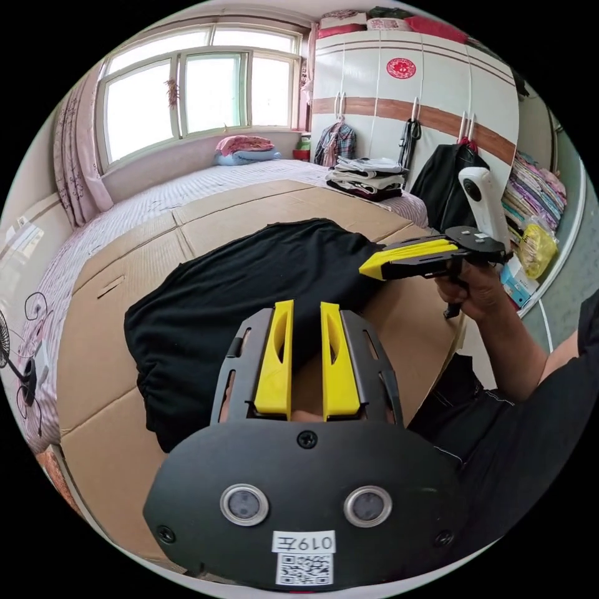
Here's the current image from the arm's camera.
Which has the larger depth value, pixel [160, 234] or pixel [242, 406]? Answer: Pixel [160, 234].
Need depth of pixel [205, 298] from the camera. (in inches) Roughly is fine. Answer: 11 inches.
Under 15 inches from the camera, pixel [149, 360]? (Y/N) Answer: Y.
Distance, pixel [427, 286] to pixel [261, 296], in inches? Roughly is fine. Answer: 14 inches.
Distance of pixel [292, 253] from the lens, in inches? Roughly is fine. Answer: 14 inches.
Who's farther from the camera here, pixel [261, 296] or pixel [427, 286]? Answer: Pixel [427, 286].
